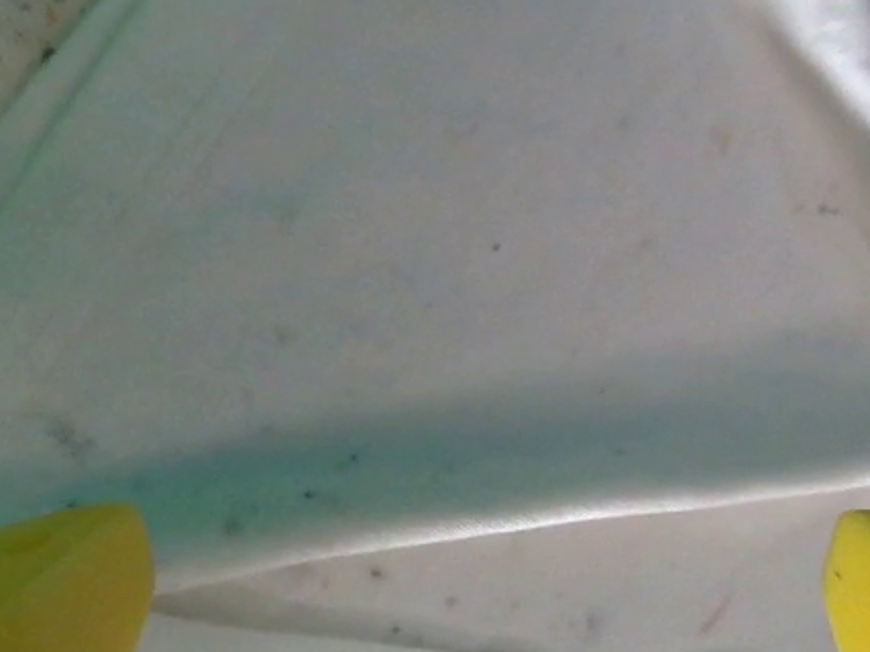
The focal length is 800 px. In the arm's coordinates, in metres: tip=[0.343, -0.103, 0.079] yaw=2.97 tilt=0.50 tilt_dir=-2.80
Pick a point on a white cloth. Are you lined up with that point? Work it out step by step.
White cloth: at (485, 233)
Where the gripper would land: (338, 362)
Gap right in the image ≈ 0.031 m
Gap up in the image ≈ 0.023 m
Image right, in the arm's axes = (cos(yaw), sin(yaw)) = (cos(2.97), sin(2.97)) = (-0.985, 0.171)
Image up, in the arm's axes = (-sin(yaw), cos(yaw)) = (-0.171, -0.985)
Move = gap right · image right + gap up · image up = 0.031 · (-0.985, 0.171) + 0.023 · (-0.171, -0.985) = (-0.034, -0.017) m
Goal = tip + move = (0.343, -0.103) + (-0.034, -0.017) = (0.309, -0.120) m
Distance to move = √((-0.034)² + (-0.017)²) = 0.038 m
Lined up (within 0.02 m)? 0.038 ≥ 0.02, so no
